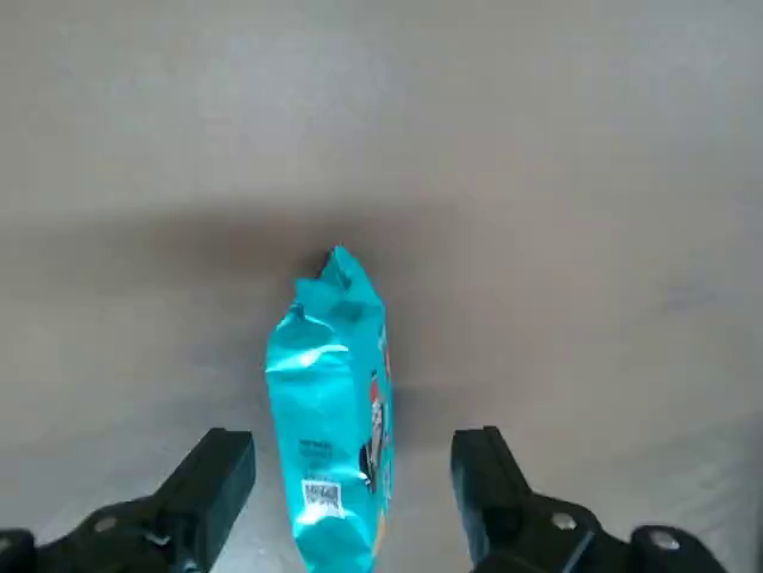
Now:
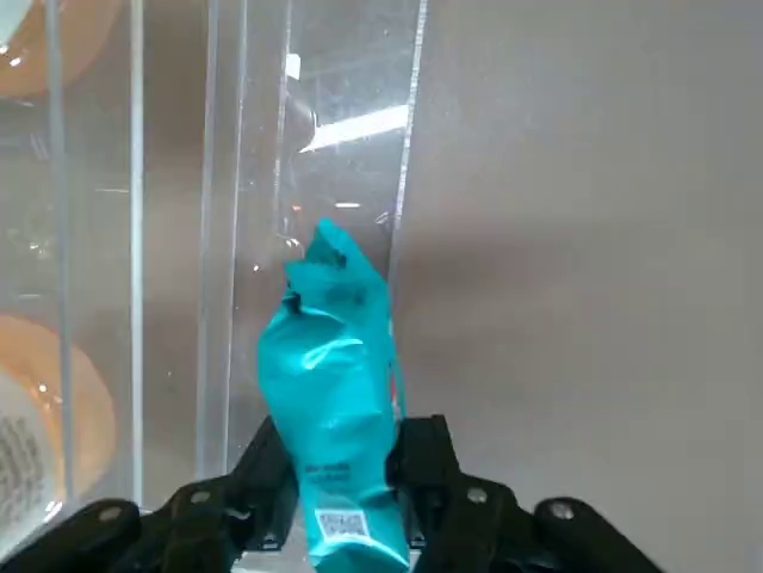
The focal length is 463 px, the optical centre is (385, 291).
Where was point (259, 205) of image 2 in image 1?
out of view
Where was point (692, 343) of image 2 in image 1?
[178, 357]
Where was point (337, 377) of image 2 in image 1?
moved
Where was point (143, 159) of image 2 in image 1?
out of view
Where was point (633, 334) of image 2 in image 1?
[102, 346]
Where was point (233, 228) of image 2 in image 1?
out of view
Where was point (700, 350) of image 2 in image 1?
[189, 365]
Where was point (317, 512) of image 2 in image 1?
moved
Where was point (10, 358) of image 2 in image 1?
out of view
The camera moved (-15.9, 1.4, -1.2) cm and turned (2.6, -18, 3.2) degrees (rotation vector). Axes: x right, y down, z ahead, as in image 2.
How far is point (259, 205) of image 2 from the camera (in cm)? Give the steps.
Match in image 1: out of view, so can't triangulate
Depth by eye ≈ 20.2 cm
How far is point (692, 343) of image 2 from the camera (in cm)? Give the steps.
Match in image 1: (178, 357)
Lens distortion: small
Corrected for the turn = (178, 357) rotated by (-2.6, 18, -3.2) degrees = (339, 379)
Parallax in x = 339 − 692 = -353 px
Pixels from centre = 339 − 385 = -46 px
Depth = (focal length × move right − pixels from centre × move ahead) / parallax = (463 × (-15.9) − (-46) × (-1.2)) / (-353) = (-7361.7 − 55.2) / (-353) = -7416.9 / (-353) = 21.0 cm
